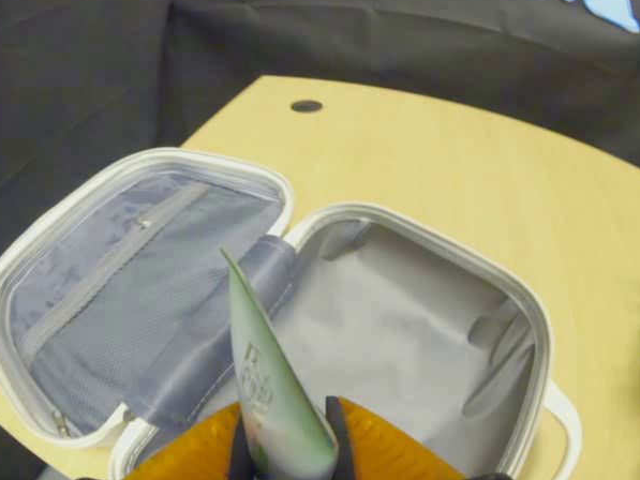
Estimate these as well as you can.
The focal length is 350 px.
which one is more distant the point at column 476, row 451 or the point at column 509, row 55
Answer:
The point at column 509, row 55.
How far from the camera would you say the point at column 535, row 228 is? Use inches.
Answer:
16.6 in.
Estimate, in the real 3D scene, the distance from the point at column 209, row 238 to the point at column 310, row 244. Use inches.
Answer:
3.9 in.
